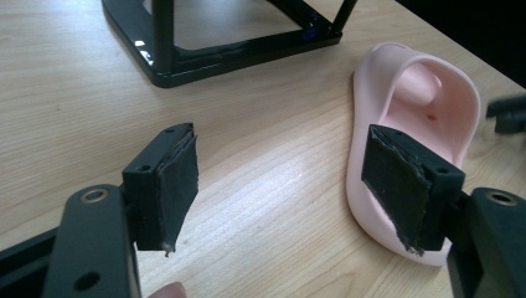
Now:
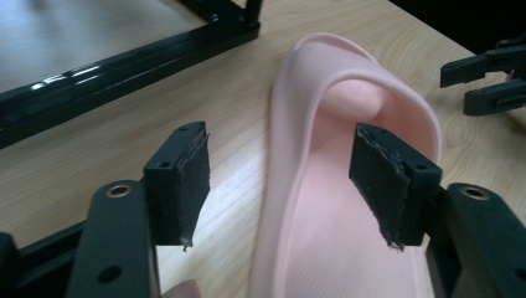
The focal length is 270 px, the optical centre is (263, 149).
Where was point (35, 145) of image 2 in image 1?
[210, 84]
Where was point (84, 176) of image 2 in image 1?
[240, 106]
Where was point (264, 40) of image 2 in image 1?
[343, 46]
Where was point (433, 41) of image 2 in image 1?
[477, 66]
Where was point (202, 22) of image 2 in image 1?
[300, 28]
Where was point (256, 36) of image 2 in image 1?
[337, 42]
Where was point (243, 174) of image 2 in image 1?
[335, 124]
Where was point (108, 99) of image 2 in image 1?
[247, 66]
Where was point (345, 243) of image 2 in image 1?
hidden
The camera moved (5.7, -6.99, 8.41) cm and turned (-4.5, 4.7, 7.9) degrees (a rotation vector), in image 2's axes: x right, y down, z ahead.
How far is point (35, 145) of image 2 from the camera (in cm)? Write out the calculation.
Match in image 1: (210, 84)
Lens distortion: small
Without the rotation = (210, 84) rotated by (4.5, -4.7, -7.9) degrees = (175, 69)
Disparity in x = 175 - 35 = 140 px
Pixels from centre = 175 - 263 = -88 px
Depth = (focal length · move right - pixels from centre · move ahead) / disparity = (270 · 5.7 - (-88) · 8.41) / 140 = (1539 - (-740.08)) / 140 = 2279.08 / 140 = 16.3 cm
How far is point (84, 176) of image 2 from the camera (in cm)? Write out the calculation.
Match in image 1: (240, 106)
Lens distortion: small
Without the rotation = (240, 106) rotated by (4.5, -4.7, -7.9) degrees = (210, 89)
Disparity in x = 210 - 84 = 126 px
Pixels from centre = 210 - 263 = -53 px
Depth = (focal length · move right - pixels from centre · move ahead) / disparity = (270 · 5.7 - (-53) · 8.41) / 126 = (1539 - (-445.73)) / 126 = 1984.73 / 126 = 15.8 cm
